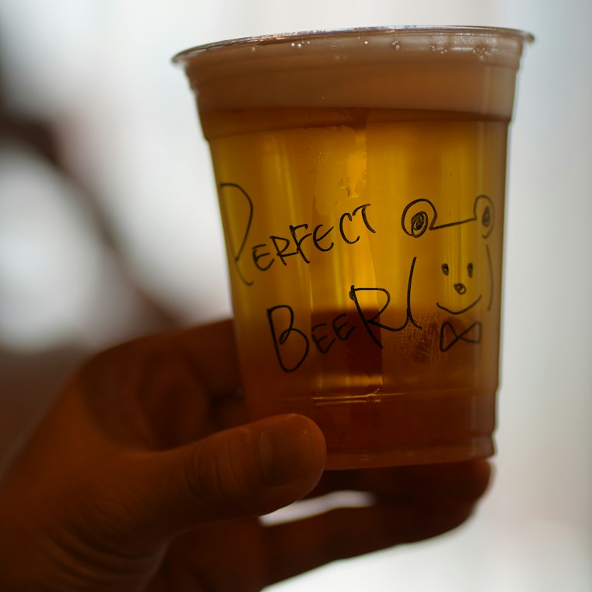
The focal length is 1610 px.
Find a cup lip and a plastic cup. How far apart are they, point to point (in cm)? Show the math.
Cup lip: pixel (360, 34), depth ≈ 40.5 cm
Plastic cup: pixel (367, 229), depth ≈ 41.0 cm
Offset across the image ≈ 4.9 cm
Depth offset = 41.0 - 40.5 = 0.5 cm
Straight-line distance = sqrt(offset across the image^2 + depth offset^2) = sqrt(4.9^2 + 0.5^2) = 4.9 cm
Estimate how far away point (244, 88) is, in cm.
41.8
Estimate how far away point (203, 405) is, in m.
0.536
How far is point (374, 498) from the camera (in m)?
0.540
